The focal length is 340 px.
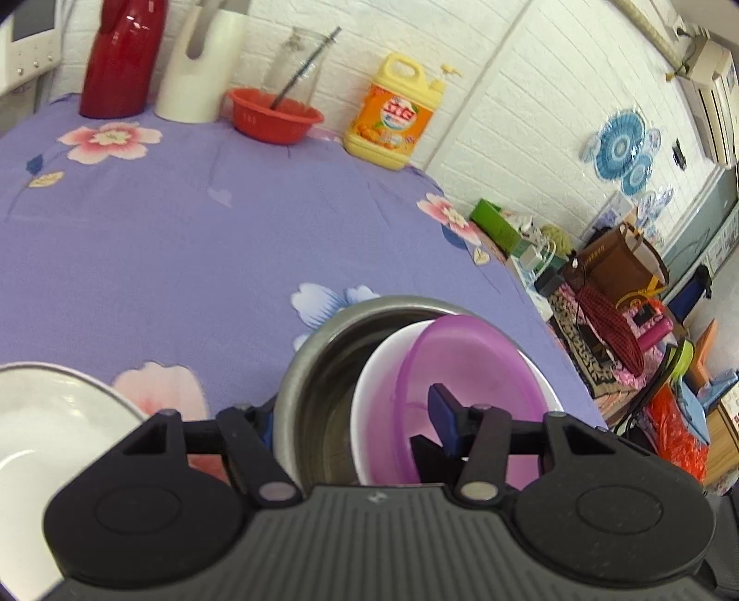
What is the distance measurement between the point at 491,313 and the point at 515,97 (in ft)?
2.200

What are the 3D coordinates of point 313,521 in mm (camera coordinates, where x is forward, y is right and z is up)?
(51, -12, -37)

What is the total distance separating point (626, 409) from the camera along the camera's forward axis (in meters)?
0.917

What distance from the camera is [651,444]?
81.2 cm

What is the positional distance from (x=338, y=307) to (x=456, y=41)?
2.282ft

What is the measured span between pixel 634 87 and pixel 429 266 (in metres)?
1.109

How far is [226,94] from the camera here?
18.78 inches

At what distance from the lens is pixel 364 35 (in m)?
0.545

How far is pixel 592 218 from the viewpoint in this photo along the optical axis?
118.7 centimetres

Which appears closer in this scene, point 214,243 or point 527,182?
point 214,243

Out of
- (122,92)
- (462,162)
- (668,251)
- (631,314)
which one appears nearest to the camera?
(122,92)

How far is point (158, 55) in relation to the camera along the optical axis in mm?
406

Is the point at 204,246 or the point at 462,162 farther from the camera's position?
the point at 462,162

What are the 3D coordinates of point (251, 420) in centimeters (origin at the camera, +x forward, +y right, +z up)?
(10.4, -4.3, -3.7)

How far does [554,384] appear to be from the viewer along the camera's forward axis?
377 millimetres

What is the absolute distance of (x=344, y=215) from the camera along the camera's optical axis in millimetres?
431

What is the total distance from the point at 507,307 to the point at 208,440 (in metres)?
0.443

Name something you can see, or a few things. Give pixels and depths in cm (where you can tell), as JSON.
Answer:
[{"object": "white bowl", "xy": [373, 392]}, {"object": "white plate", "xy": [42, 430]}, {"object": "steel bowl", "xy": [314, 370], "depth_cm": 13.6}]
